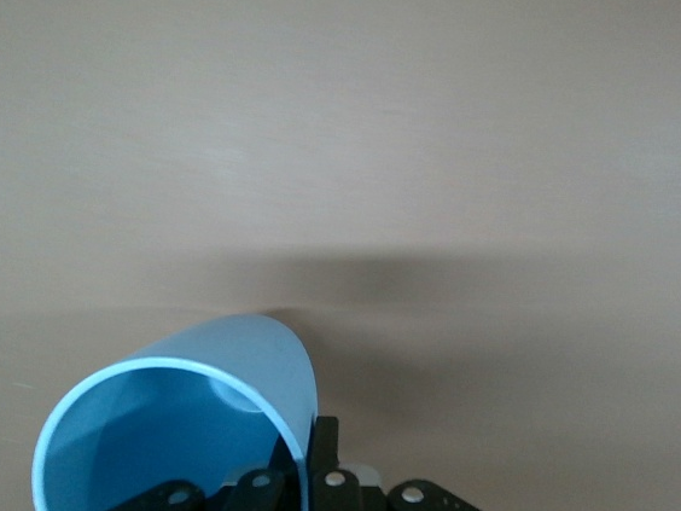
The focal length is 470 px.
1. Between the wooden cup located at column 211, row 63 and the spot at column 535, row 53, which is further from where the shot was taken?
I don't see any wooden cup in this image.
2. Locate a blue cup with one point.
column 178, row 443
